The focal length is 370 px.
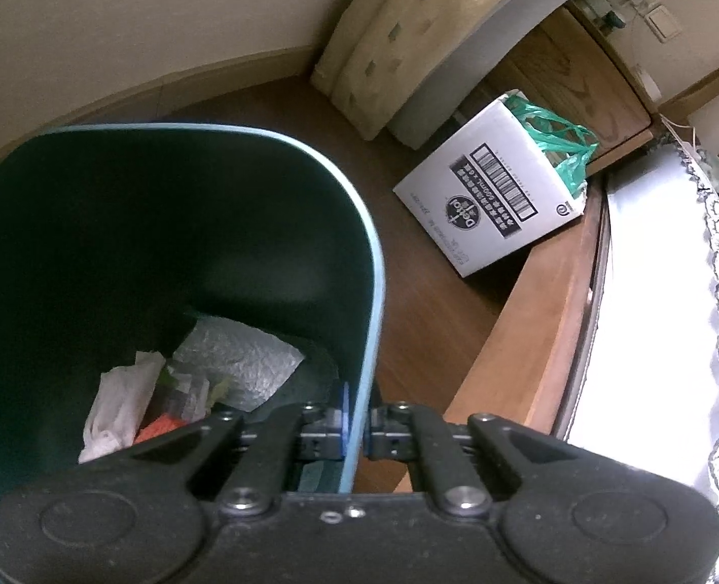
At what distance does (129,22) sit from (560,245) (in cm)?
63.6

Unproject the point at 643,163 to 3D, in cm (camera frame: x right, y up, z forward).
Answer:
(57.4, 26.1, 55.9)

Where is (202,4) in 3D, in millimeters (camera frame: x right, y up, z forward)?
(-189, 347, 319)

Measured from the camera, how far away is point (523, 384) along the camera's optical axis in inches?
11.70

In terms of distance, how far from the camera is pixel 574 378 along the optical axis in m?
0.302

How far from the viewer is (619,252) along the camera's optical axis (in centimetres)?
41.9

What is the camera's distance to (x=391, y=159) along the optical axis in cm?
68.1

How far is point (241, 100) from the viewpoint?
1.774 ft

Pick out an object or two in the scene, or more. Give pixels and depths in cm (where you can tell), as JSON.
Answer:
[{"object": "teal bin", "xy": [370, 280]}, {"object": "bed sheet", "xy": [668, 360], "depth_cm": 21.6}]

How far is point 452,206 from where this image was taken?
1.960 ft

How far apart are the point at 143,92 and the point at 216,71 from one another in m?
0.125

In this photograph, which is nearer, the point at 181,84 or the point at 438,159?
the point at 181,84

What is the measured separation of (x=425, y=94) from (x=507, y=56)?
6.74 inches

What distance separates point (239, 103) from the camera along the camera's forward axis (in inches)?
21.12

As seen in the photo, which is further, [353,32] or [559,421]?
[353,32]

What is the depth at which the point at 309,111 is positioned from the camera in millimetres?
613

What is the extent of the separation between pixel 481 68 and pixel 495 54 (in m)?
0.039

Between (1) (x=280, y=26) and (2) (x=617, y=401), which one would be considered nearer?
(2) (x=617, y=401)
